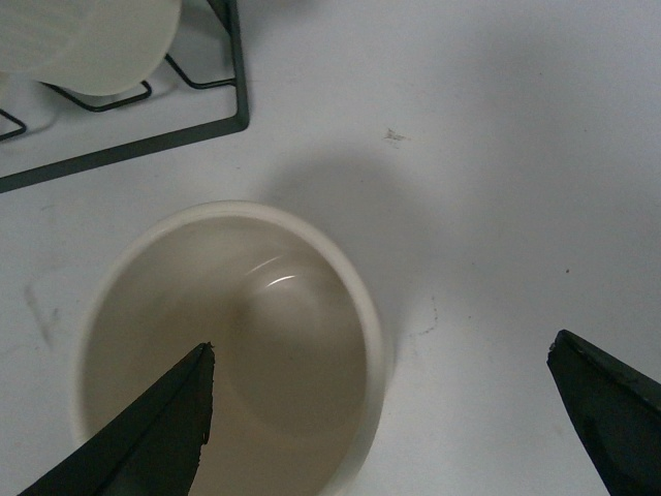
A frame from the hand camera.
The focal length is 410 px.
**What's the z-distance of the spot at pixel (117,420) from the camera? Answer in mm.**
73 millimetres

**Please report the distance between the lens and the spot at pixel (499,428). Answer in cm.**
17.1 centimetres

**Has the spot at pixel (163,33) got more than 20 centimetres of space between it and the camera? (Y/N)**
N

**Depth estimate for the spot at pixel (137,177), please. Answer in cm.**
23.6 centimetres

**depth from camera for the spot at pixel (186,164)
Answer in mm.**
230 millimetres

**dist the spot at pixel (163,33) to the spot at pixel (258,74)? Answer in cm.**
7.5 centimetres

